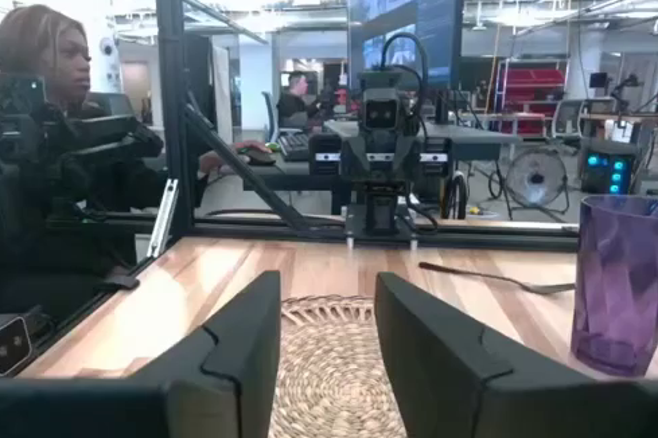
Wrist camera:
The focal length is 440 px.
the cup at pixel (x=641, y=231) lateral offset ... right: 27.9 centimetres
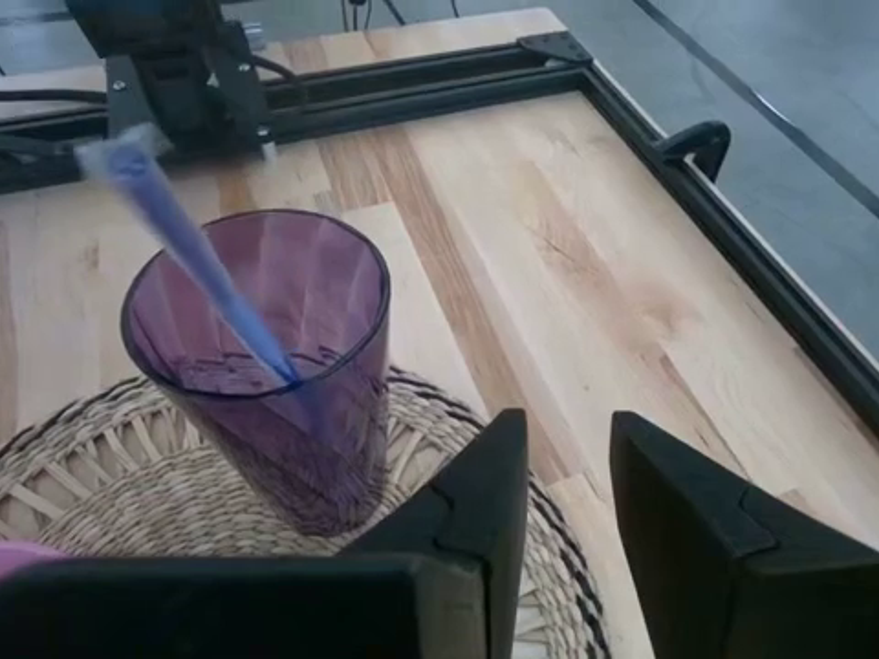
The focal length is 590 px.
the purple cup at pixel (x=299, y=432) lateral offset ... left: 8.5 centimetres
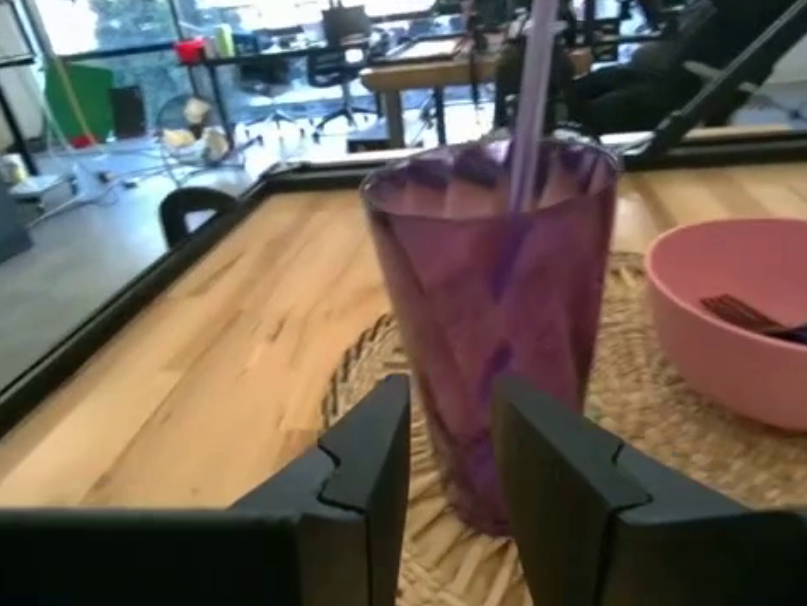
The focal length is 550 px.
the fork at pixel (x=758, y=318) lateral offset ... right: 20.4 centimetres
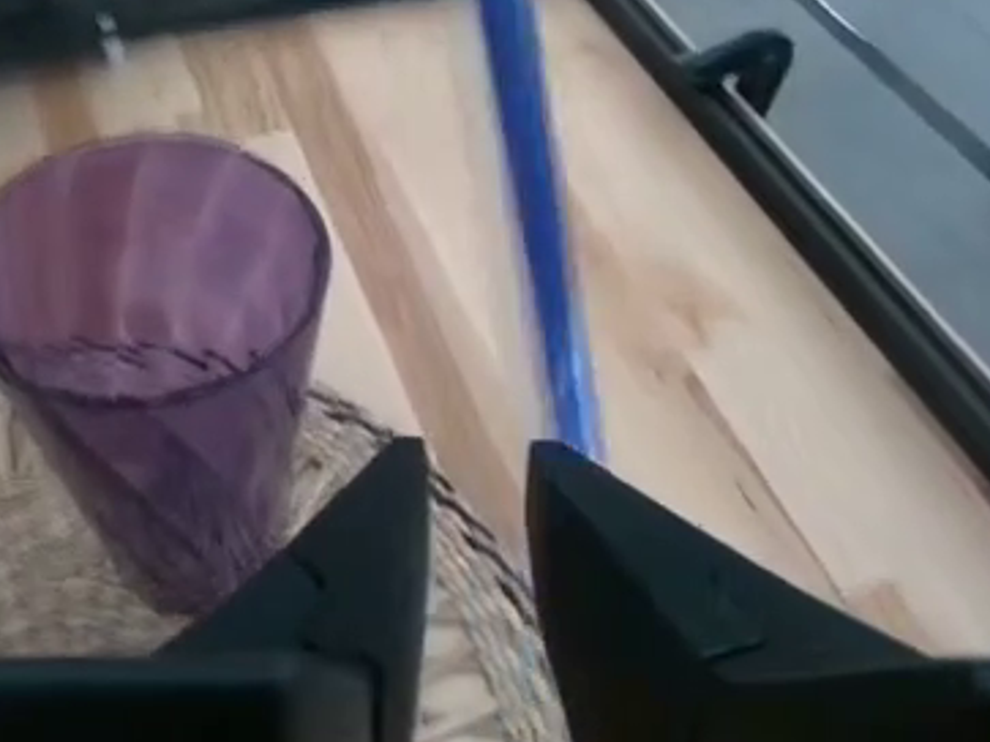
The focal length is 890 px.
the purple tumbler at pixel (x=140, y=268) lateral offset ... left: 8.5 centimetres
